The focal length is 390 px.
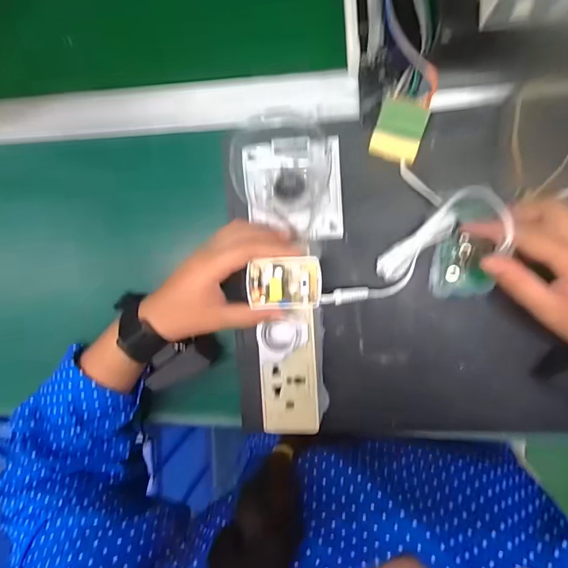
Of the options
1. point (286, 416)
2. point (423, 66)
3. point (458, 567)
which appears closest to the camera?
point (458, 567)

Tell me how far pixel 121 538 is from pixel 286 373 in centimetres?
17.1

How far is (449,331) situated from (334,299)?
0.123 meters

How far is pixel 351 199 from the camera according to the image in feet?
1.188

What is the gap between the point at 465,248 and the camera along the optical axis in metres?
0.332

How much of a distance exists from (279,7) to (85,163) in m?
0.383

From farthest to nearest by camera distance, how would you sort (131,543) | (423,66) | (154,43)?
(154,43), (423,66), (131,543)

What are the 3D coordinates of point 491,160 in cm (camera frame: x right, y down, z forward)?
(18.2, -10.8, 34.4)

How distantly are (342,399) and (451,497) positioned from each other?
0.119m

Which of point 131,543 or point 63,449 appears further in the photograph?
point 63,449

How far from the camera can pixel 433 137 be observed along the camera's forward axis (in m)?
0.348

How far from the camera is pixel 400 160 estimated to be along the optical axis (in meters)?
0.349

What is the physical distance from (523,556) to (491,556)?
21mm

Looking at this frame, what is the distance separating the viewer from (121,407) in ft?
1.212

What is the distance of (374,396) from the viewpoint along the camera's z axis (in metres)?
0.374

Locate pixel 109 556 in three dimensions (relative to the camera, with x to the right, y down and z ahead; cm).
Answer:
(-11.3, 17.7, 25.6)

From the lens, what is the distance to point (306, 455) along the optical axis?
346 mm

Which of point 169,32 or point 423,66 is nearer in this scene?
point 423,66

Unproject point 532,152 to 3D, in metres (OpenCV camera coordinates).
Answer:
(0.219, -0.116, 0.346)

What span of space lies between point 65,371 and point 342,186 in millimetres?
307

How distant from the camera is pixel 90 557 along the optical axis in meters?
0.255

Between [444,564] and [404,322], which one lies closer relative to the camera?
[444,564]

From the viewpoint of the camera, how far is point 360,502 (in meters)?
0.296
